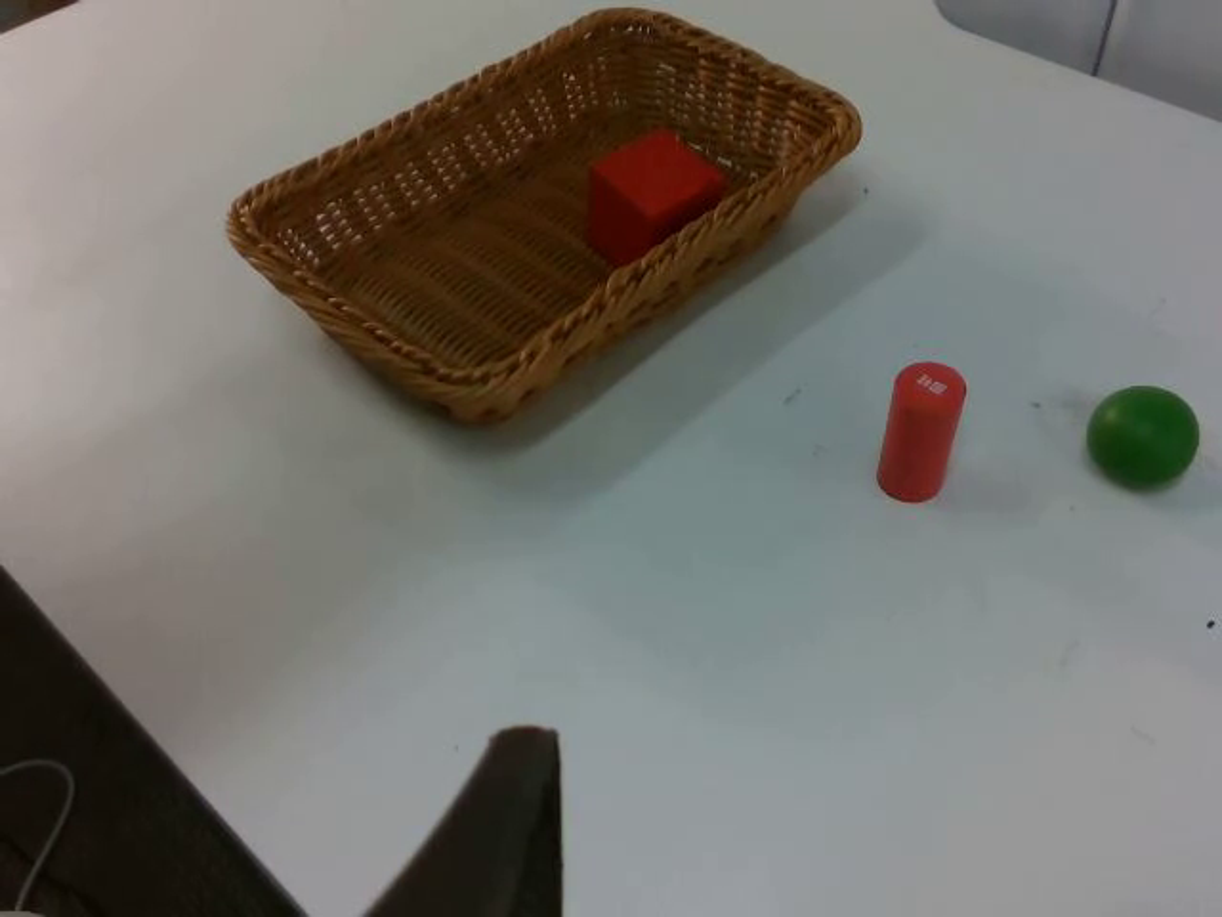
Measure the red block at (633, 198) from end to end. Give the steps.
Actual size ≈ 6.7 cm
Edge pixels: (589, 229), (698, 155)
Size in the image = sqrt((698 - 589)^2 + (229 - 155)^2) = 132 px
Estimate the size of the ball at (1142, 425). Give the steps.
Actual size ≈ 4.4 cm
Edge pixels: (1142, 386), (1142, 488)
Size in the image = 488 - 386 = 102 px
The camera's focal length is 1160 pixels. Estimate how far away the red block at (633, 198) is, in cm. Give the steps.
Distance from the camera = focal length * actual size / size in the image = 1160 * 6.7 / 132 = 58.9 cm
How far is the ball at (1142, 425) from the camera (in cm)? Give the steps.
Distance from the camera = focal length * actual size / size in the image = 1160 * 4.4 / 102 = 50.0 cm
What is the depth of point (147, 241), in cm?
67.0
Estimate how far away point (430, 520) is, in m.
0.522
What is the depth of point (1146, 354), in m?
0.577
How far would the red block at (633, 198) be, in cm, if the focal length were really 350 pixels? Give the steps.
Distance from the camera = focal length * actual size / size in the image = 350 * 6.7 / 132 = 17.8 cm
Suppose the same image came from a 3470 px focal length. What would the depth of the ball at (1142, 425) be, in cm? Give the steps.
Distance from the camera = focal length * actual size / size in the image = 3470 * 4.4 / 102 = 149.7 cm
